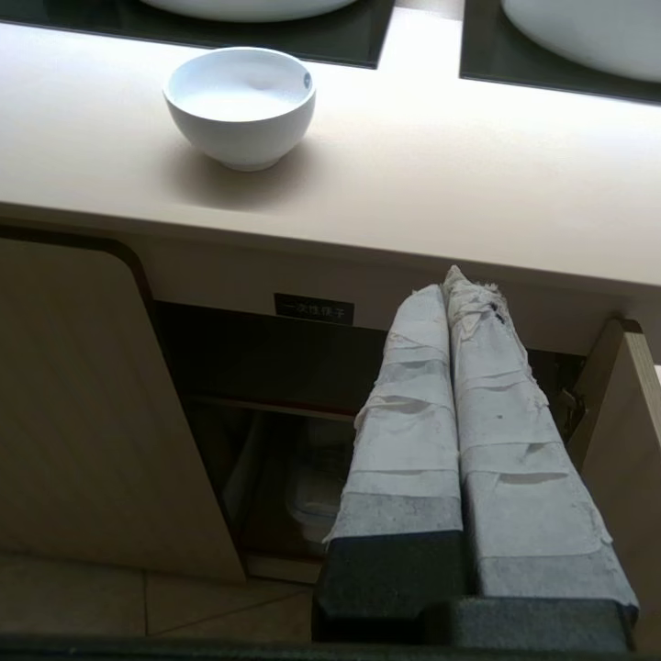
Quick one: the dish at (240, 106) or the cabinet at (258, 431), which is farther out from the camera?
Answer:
The cabinet is farther.
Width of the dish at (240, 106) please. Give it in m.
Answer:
Around 0.105 m, I'd say.
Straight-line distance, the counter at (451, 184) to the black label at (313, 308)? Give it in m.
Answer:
My estimate is 0.153 m.
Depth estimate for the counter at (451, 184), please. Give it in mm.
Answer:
It's roughly 483 mm from the lens.
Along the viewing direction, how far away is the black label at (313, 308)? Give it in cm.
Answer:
Depth: 49.4 cm.
